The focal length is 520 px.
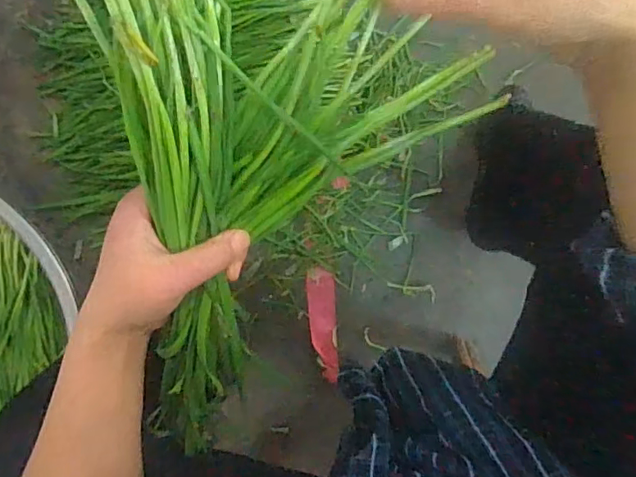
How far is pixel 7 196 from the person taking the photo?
81.5 centimetres

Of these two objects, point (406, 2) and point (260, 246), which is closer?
point (406, 2)

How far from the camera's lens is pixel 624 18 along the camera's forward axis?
0.229 m

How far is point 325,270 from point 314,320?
0.082 meters

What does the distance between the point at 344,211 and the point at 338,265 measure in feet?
0.279

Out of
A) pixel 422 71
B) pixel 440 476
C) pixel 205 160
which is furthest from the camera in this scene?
pixel 422 71

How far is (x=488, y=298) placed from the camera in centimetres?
81.0

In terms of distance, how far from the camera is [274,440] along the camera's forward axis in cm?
81.5

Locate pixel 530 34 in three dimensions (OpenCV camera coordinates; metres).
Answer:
(0.096, -0.092, 0.234)

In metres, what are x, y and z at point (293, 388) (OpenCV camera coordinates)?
(-0.039, 0.240, 0.828)

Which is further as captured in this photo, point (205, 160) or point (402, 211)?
point (402, 211)

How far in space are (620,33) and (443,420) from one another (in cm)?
31.8

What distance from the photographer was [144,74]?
231 mm

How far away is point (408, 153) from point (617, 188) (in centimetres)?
51.3

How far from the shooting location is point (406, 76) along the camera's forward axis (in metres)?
0.794

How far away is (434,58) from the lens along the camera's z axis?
2.593 feet

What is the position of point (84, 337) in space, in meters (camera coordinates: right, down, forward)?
(-0.140, 0.059, 0.310)

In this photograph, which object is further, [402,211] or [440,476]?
[402,211]

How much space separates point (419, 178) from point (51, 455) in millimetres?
633

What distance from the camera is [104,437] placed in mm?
316

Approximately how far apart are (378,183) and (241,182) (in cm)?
53.3

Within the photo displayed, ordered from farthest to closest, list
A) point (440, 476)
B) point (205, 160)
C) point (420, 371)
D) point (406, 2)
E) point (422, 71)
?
point (422, 71) > point (420, 371) > point (440, 476) > point (205, 160) > point (406, 2)

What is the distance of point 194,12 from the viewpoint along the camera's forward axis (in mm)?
225
